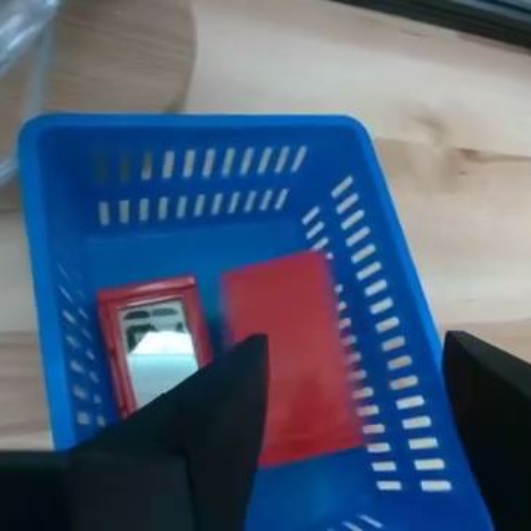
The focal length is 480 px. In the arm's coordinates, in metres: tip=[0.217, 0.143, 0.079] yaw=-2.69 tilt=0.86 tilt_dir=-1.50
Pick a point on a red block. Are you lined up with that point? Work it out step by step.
Red block: pixel (278, 292)
Spot straight below the gripper: (281, 394)
Offset right in the picture ≈ -0.003 m
Offset up in the picture ≈ 0.035 m
Picture right, in the arm's axes = (cos(yaw), sin(yaw)) = (cos(-2.69), sin(-2.69)) = (-0.900, -0.436)
Picture up, in the arm's axes = (-sin(yaw), cos(yaw)) = (0.436, -0.900)
Move = offset right × picture right + offset up × picture up = -0.003 × (-0.900, -0.436) + 0.035 × (0.436, -0.900) = (0.018, -0.030) m
New position = tip + move = (0.217, 0.143) + (0.018, -0.030) = (0.235, 0.113) m
Length of the move = √(0.018² + (-0.030)²) = 0.035 m
Lined up (within 0.02 m)? 0.035 ≥ 0.02, so no
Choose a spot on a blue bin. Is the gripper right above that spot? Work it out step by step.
Blue bin: pixel (170, 196)
Spot straight below the gripper: (281, 394)
Offset right in the picture ≈ -0.043 m
Offset up in the picture ≈ 0.071 m
Picture right, in the arm's axes = (cos(yaw), sin(yaw)) = (cos(-2.69), sin(-2.69)) = (-0.900, -0.436)
Picture up, in the arm's axes = (-sin(yaw), cos(yaw)) = (0.436, -0.900)
Move = offset right × picture right + offset up × picture up = -0.043 × (-0.900, -0.436) + 0.071 × (0.436, -0.900) = (0.070, -0.045) m
New position = tip + move = (0.217, 0.143) + (0.070, -0.045) = (0.287, 0.098) m
Length of the move = √(0.070² + (-0.045)²) = 0.083 m
Lined up (within 0.02 m)? 0.083 ≥ 0.02, so no
